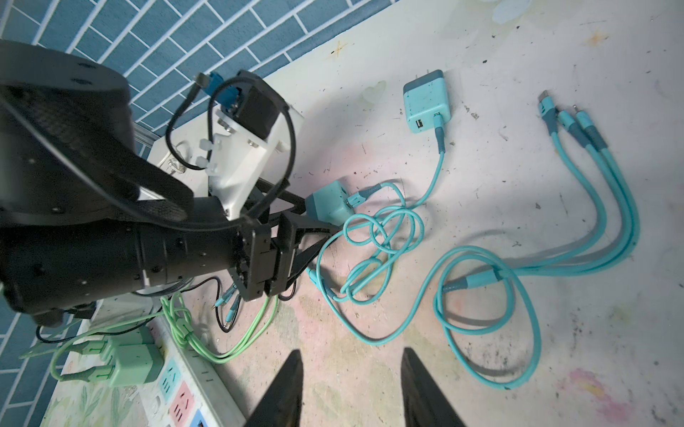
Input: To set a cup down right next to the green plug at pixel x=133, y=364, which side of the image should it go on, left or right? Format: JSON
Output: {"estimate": "left"}
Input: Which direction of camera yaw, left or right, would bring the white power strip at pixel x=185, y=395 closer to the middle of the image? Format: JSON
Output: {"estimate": "left"}
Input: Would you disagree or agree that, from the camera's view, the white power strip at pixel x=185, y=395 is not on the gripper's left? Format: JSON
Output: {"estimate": "disagree"}
